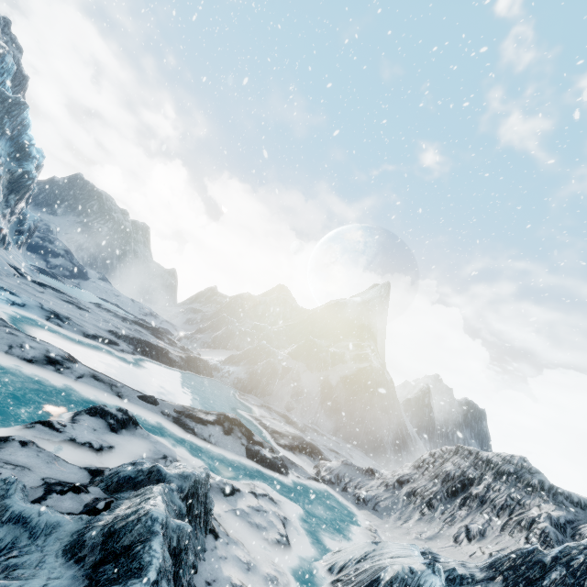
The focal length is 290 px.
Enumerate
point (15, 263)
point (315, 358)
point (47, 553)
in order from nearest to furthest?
point (47, 553)
point (15, 263)
point (315, 358)

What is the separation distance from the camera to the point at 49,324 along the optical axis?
15555mm

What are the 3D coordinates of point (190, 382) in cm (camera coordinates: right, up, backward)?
(-788, -683, -2242)

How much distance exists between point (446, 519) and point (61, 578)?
13.8m

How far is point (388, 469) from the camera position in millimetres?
30906

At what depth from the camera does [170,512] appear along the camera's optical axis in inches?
172

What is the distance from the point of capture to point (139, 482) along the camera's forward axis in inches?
189

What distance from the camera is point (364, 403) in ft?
119

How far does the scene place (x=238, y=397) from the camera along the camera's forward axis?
25.7m

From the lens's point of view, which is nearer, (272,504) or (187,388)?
(272,504)

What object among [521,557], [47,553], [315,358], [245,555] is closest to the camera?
[47,553]

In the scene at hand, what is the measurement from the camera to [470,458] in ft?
46.2

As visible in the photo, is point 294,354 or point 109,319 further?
point 294,354

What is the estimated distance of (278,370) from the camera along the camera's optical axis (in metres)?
35.2

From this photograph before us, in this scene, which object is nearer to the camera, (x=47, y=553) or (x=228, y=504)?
(x=47, y=553)

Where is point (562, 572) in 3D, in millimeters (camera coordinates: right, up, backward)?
(6711, -6962, -7316)

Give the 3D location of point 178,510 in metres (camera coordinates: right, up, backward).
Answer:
(-1.80, -3.39, -4.59)

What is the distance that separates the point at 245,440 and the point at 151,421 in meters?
3.93

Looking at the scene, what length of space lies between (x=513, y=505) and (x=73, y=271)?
230 ft

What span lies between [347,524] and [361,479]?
4222 mm

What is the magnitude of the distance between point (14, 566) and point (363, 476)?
1484cm

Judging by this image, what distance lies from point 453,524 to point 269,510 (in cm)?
868

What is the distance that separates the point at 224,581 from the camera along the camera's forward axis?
4715mm
